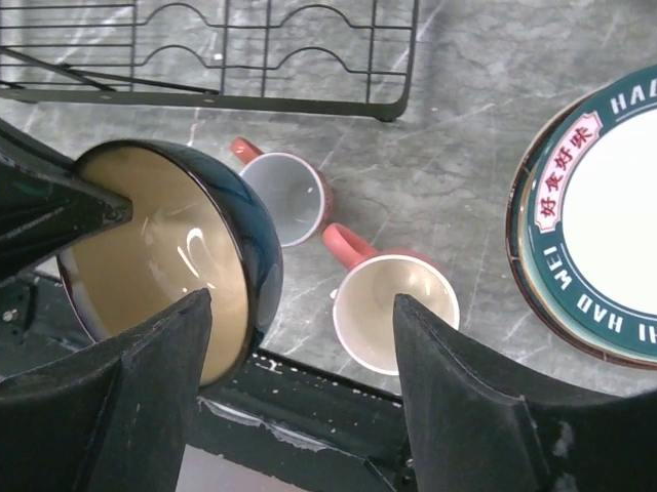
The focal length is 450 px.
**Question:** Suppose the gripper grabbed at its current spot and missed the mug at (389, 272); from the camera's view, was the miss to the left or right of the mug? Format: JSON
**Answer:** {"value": "left"}

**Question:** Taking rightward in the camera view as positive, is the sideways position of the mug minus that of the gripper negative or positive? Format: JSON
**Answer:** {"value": "positive"}

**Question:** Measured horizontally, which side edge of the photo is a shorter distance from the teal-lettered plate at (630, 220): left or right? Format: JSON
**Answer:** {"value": "right"}

